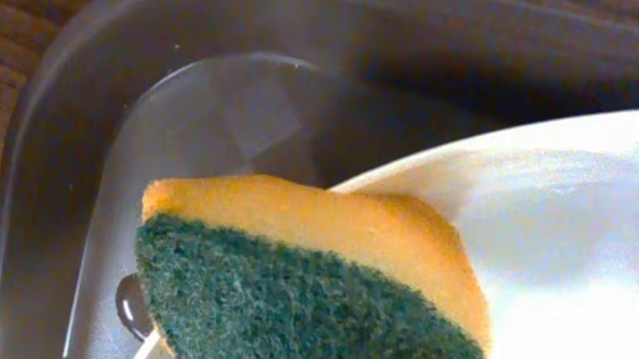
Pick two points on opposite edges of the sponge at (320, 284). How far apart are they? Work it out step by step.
Real size ≈ 4.8 cm
Edge pixels: (166, 341), (456, 235)
Size in the image = √((456 - 166)² + (341 - 235)²) = 309 px
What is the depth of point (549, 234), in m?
0.079
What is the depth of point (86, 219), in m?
0.110
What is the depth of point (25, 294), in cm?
11.3
